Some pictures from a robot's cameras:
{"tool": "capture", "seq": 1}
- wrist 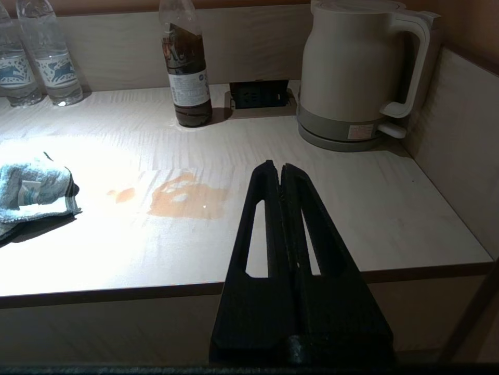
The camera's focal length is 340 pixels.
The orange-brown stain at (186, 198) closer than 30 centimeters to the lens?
No.

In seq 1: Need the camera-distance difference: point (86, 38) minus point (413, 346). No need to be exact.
26 centimeters.

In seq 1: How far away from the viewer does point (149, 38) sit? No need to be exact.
68 centimeters.

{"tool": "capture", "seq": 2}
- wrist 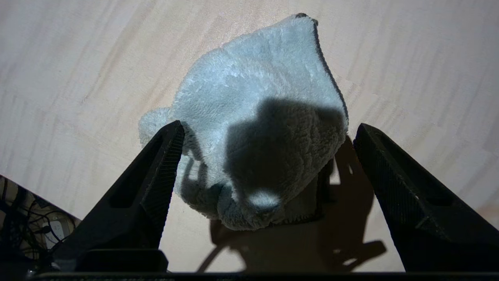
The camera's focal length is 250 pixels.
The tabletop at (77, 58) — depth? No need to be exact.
20 centimeters.

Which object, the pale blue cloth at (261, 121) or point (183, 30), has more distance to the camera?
Point (183, 30).

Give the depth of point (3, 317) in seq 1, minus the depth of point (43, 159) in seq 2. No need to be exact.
13 centimeters.

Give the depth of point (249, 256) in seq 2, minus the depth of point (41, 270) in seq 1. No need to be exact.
-15 centimeters.

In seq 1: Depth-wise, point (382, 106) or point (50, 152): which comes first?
Point (382, 106).

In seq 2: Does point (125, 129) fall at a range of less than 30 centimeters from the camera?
Yes.

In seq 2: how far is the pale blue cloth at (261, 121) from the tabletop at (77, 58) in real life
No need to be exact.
17 centimeters.

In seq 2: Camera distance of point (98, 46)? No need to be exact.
20 centimeters.

